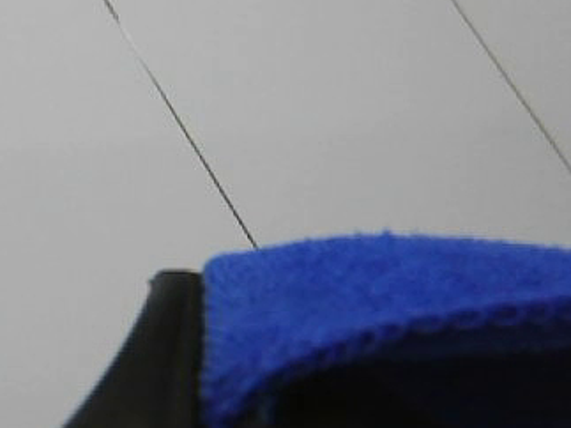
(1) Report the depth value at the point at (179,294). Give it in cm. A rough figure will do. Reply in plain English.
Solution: Around 11 cm.
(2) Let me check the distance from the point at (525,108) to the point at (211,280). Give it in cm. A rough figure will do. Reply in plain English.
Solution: It comes to 104 cm.
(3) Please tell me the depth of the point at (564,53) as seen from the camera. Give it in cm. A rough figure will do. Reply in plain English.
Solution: It's about 112 cm away.
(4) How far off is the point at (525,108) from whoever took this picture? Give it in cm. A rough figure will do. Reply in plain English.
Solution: I'd estimate 110 cm.
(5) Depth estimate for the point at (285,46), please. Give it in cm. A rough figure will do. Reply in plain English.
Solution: 101 cm.
